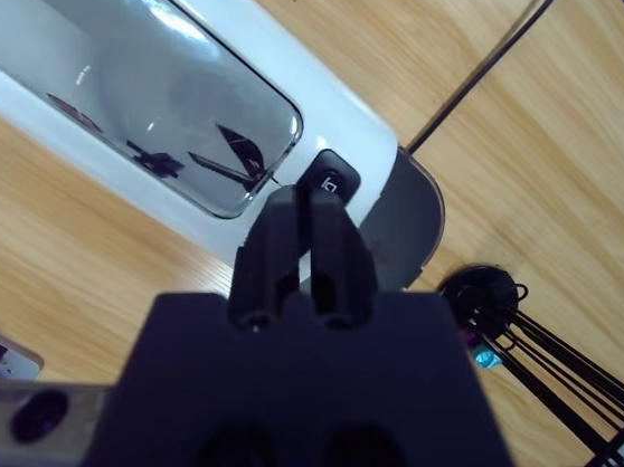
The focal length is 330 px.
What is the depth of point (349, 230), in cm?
9.5
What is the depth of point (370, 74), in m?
0.33
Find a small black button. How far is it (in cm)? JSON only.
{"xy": [329, 173], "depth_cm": 12.1}
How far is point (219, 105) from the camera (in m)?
0.11
